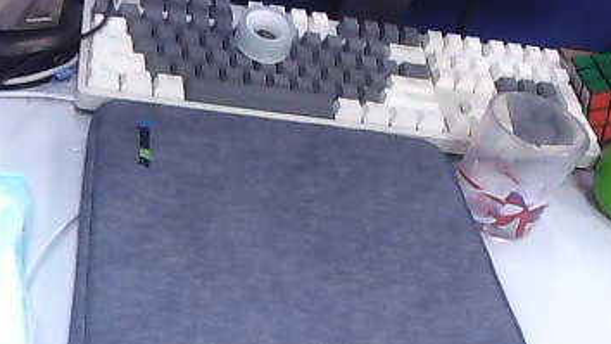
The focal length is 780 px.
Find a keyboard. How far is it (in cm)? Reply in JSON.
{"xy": [163, 45], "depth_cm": 60.8}
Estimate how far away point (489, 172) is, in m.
0.584
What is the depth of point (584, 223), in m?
0.652
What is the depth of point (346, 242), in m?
0.519
